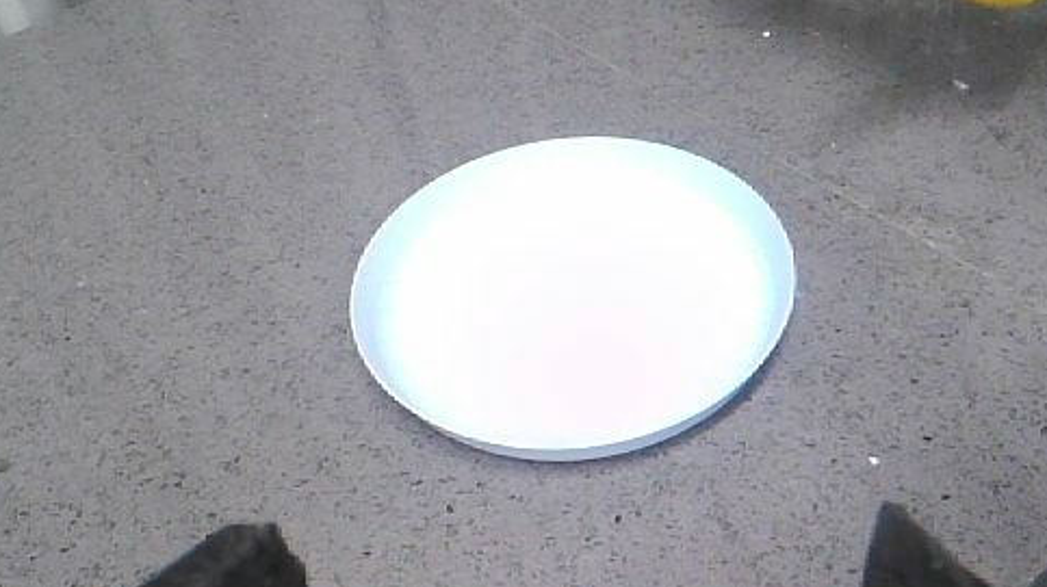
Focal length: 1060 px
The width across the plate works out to 180 mm.
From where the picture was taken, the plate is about 452 mm away.
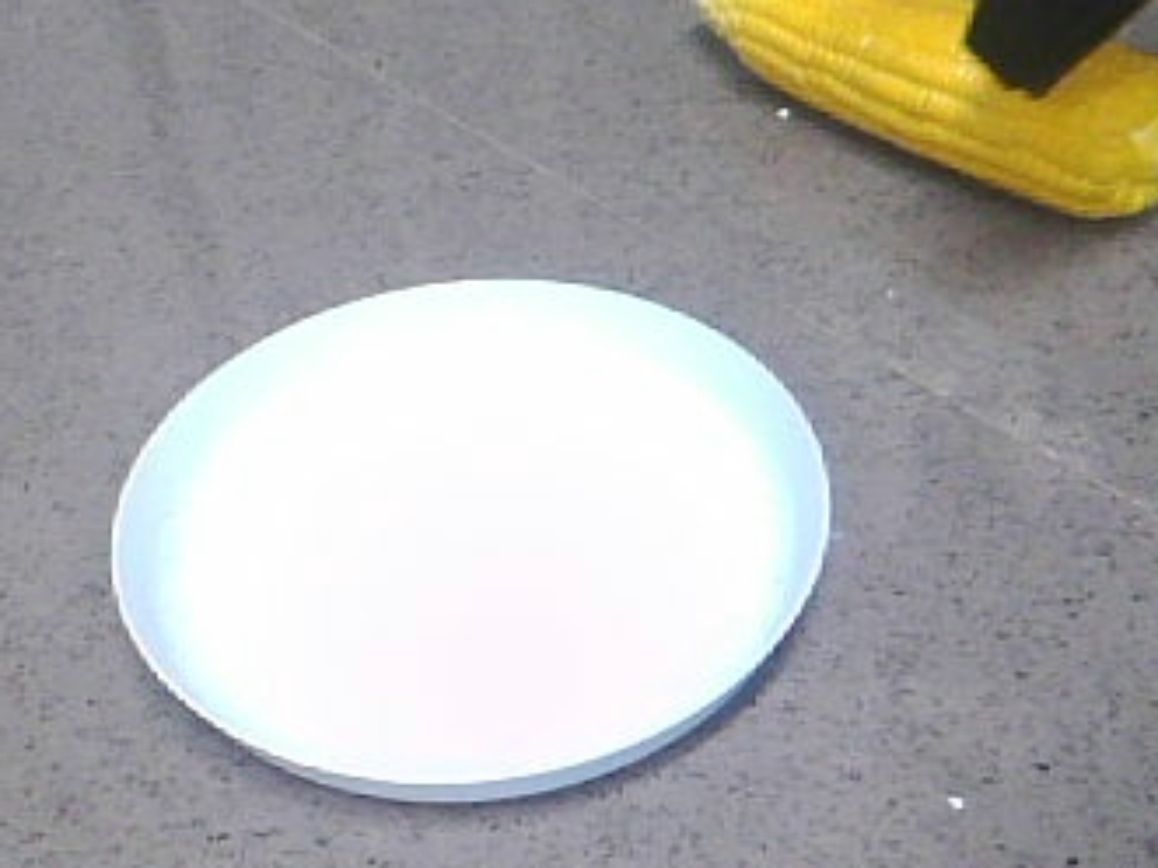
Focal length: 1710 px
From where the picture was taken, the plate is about 452 mm away.
